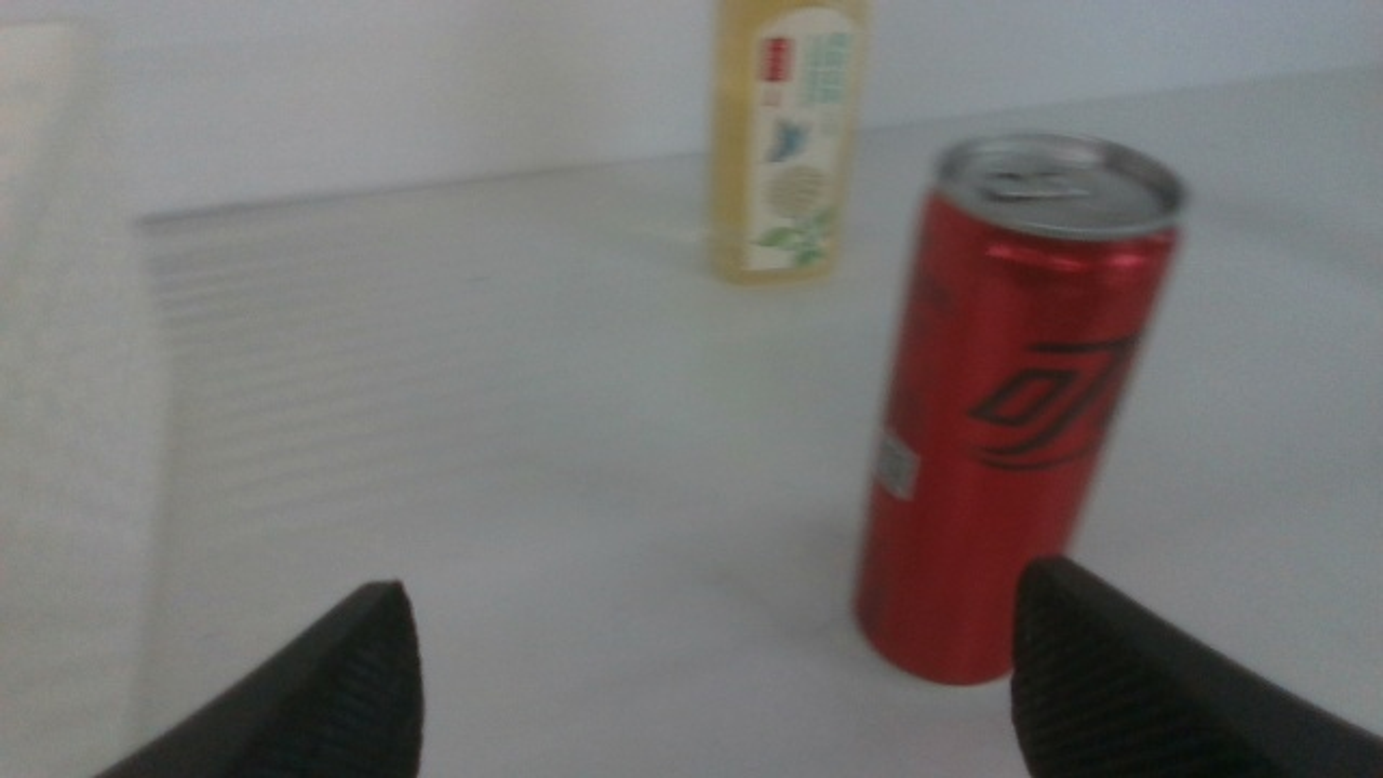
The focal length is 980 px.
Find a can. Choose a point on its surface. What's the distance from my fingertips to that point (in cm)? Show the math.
Where the fingertips would meet: pixel (724, 644), depth ≈ 11.9 cm
Can: pixel (1014, 405), depth ≈ 22.3 cm
Forward = object depth - fingertip depth = 22.3 - 11.9 = 10.4 cm
Right of the fingertips ≈ 6.9 cm
Down from the fingertips ≈ -2.8 cm
Total distance = √(forward² + right² + down²) = √(10.4² + 6.9² + (-2.8)²) = 12.8 cm
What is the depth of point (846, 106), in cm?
42.8
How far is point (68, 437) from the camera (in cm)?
24.3
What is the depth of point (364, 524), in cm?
34.2
